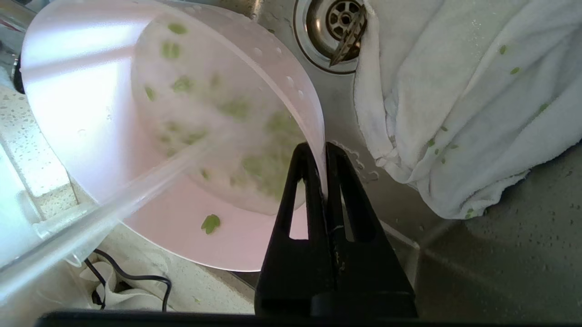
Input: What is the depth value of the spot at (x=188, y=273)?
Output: 40.3 centimetres.
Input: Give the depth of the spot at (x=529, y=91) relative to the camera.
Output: 27.4 centimetres.
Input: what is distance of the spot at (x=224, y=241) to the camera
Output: 19.0 centimetres.
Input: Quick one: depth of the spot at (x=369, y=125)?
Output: 37.3 centimetres.
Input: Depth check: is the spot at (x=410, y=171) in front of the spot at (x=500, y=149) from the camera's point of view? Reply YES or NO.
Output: NO.
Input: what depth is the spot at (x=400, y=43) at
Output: 30.6 centimetres.
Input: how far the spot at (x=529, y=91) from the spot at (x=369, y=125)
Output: 16.2 centimetres.
